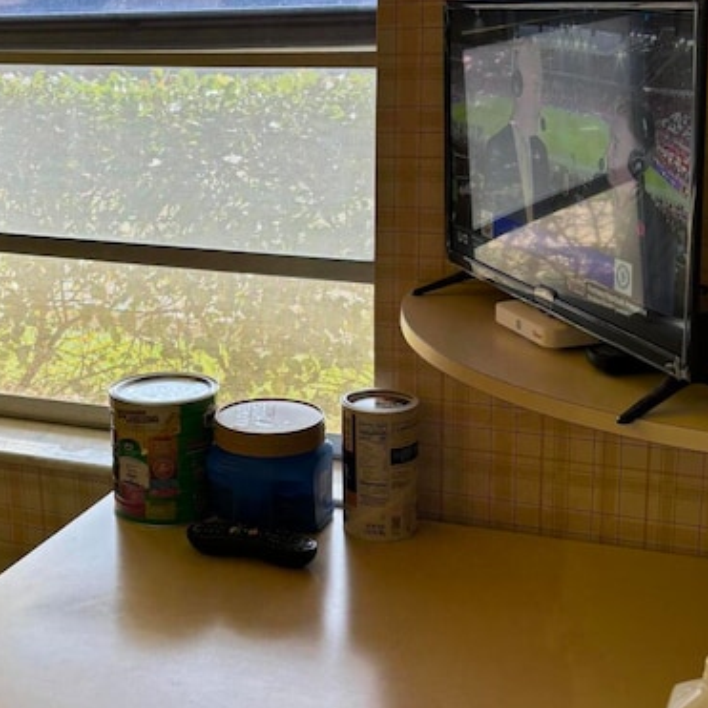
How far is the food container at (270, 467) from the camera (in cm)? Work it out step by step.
Edge pixels: (272, 397), (272, 532)
Real size across the view ≈ 17.8 cm
Size in pixels = 532 - 397 = 135 px
Focal length ≈ 1230 px
Depth = focal length · real size / size in pixels = 1230 · 17.8 / 135 = 162.2 cm
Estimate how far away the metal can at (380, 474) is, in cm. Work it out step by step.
Edge pixels: (380, 389), (380, 541)
Real size across the view ≈ 19.8 cm
Size in pixels = 541 - 389 = 152 px
Depth = focal length · real size / size in pixels = 1230 · 19.8 / 152 = 160.2 cm
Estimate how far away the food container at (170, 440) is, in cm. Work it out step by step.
Edge pixels: (163, 372), (163, 525)
Real size across the view ≈ 20.6 cm
Size in pixels = 525 - 372 = 153 px
Depth = focal length · real size / size in pixels = 1230 · 20.6 / 153 = 165.6 cm
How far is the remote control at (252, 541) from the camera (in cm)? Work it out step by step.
Edge pixels: (186, 532), (316, 557)
Real size across the view ≈ 16.9 cm
Size in pixels = √((316 - 186)² + (557 - 532)²) = 132 px
Depth = focal length · real size / size in pixels = 1230 · 16.9 / 132 = 157.5 cm
